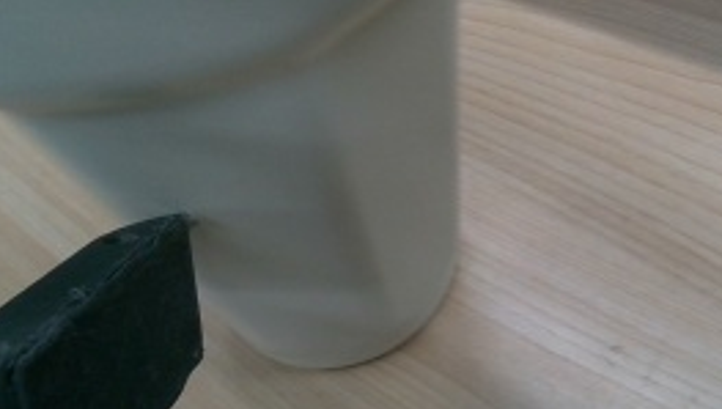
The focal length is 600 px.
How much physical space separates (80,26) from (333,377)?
0.118 metres

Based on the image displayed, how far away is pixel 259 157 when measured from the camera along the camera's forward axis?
10.8 cm

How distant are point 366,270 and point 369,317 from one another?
2.0cm

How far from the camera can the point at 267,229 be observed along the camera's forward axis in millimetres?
124

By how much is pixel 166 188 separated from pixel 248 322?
0.057m

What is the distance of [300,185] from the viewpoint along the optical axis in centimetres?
11.4

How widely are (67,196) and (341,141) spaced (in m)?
0.169

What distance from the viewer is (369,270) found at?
0.462ft

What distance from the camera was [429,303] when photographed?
0.167 m

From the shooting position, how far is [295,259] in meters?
0.134

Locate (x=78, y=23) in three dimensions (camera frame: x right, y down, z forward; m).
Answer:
(-0.038, -0.025, 0.085)

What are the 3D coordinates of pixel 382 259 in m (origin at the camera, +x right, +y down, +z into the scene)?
(0.006, 0.013, 0.140)

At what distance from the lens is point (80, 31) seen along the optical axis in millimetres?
86

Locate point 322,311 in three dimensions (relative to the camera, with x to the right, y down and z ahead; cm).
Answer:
(-0.9, 2.7, 15.1)

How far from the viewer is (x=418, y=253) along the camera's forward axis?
14.9cm

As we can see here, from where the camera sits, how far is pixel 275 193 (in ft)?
0.379
